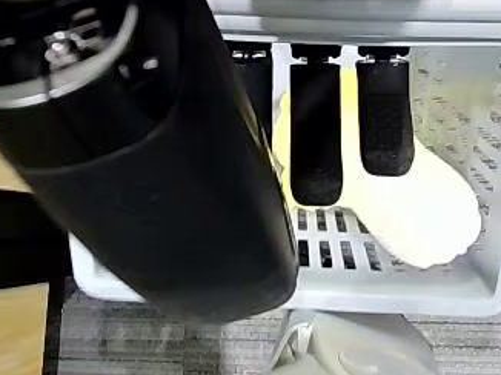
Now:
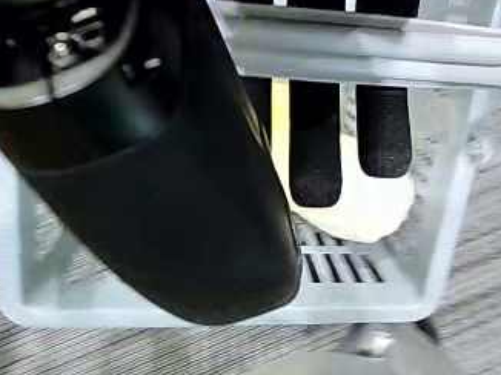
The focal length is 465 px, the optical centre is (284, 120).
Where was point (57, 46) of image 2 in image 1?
on the gripper
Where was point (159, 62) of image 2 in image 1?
on the gripper
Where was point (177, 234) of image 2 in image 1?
on the gripper
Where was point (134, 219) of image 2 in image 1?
on the gripper
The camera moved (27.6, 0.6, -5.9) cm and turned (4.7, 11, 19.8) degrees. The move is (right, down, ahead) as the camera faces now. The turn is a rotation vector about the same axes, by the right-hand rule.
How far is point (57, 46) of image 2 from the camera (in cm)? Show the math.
In image 1: it moves with the camera, so can't triangulate
Depth: about 5.2 cm
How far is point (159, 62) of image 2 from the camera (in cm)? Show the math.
In image 1: it moves with the camera, so can't triangulate
Depth: about 5.3 cm
